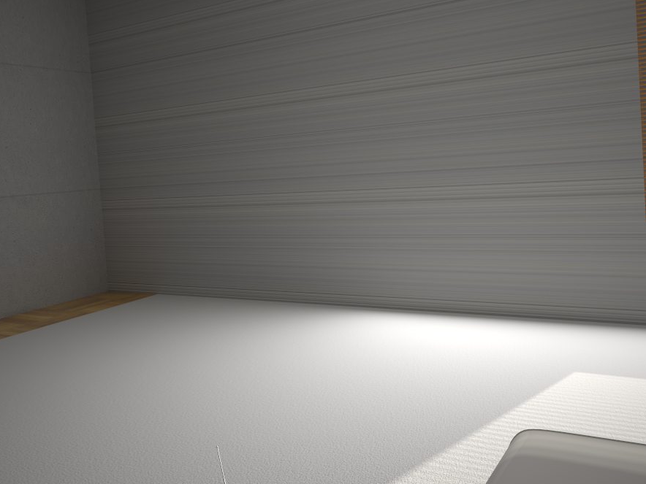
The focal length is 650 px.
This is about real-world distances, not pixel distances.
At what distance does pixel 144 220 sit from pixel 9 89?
5.74ft

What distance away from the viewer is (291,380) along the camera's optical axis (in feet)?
12.0

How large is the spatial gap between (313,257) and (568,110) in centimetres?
233

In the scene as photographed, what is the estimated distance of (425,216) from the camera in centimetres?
497

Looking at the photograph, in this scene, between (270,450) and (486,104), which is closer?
(270,450)

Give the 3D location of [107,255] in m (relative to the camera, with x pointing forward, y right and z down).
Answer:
(6.81, -2.29, 0.15)

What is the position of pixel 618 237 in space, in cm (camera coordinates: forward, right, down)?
(432, 194, -3)

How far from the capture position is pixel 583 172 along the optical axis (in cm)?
437

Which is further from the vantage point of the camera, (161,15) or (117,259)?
(117,259)

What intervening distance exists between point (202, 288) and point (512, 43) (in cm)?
353

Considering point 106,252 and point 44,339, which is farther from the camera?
point 106,252

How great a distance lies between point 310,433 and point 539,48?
3.03 m

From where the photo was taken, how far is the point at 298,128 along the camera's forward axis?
5426 millimetres

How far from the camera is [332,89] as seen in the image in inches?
205

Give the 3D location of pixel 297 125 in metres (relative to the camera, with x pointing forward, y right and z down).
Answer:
(5.43, -0.21, -0.99)

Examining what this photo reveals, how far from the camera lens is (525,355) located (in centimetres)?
384

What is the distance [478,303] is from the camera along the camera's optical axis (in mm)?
4862

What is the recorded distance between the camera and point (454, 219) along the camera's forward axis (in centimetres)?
486

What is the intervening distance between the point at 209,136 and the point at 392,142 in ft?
6.03

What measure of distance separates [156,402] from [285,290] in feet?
7.80

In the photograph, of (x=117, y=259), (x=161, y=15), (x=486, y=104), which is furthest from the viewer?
(x=117, y=259)

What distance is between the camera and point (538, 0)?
14.2ft

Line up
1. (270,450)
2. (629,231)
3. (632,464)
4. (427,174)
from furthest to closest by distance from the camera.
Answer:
(427,174), (629,231), (270,450), (632,464)
